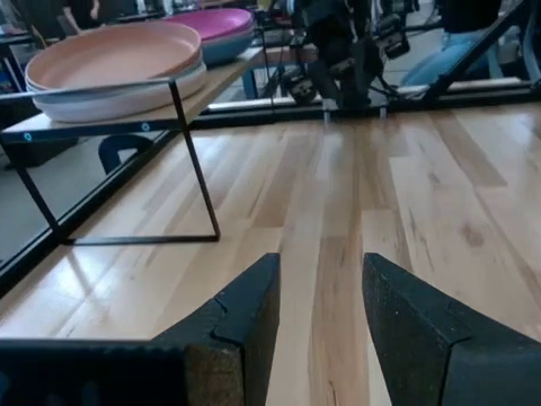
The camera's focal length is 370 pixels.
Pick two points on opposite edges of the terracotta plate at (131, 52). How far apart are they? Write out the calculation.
Physical size ≈ 18.0 cm
Opposite edges: (28, 65), (199, 44)
Apparent size = √((199 − 28)² + (65 − 44)²) = 172 px
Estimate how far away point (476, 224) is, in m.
0.376
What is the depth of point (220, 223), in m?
0.443
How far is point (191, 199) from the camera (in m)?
0.509
